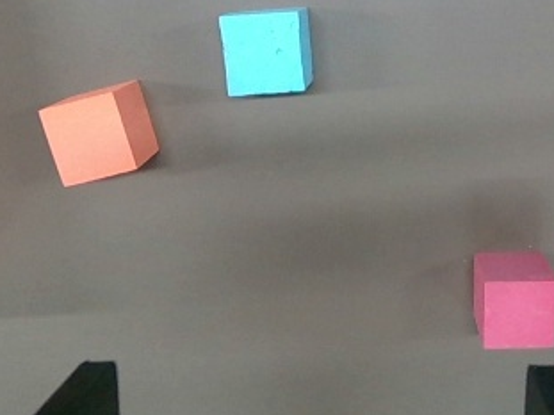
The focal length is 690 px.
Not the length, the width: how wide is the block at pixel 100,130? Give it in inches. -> Something like 3.1 inches.
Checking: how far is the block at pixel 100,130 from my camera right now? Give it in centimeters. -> Maybe 51.7 centimeters.
